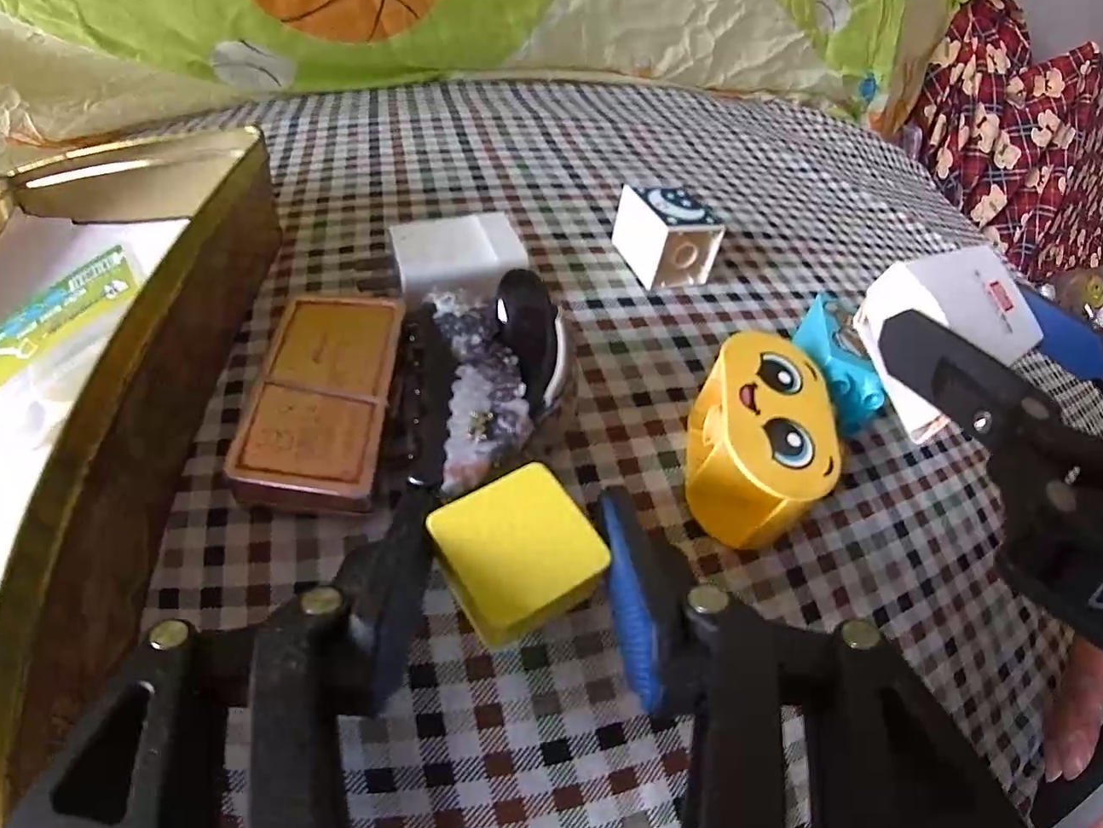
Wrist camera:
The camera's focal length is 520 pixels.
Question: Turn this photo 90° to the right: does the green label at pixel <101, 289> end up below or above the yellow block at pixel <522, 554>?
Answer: above

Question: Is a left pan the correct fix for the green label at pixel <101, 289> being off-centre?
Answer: yes

